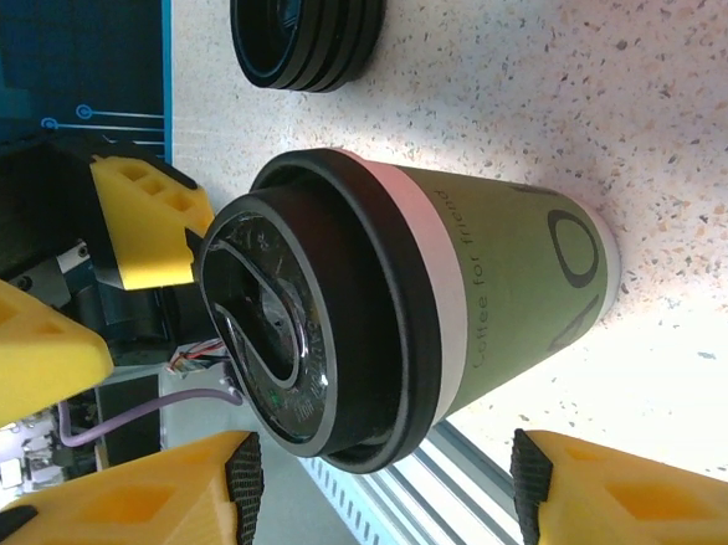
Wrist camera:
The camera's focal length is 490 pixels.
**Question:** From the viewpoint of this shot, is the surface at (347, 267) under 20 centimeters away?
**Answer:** Yes.

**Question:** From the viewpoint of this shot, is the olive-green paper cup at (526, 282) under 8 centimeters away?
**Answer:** No.

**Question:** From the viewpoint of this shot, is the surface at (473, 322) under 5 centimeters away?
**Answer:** No.

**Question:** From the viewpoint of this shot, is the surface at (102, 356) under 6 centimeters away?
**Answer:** No.

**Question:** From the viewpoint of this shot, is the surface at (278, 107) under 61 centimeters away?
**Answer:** Yes.

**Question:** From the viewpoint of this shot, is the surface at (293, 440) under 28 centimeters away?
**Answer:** Yes.

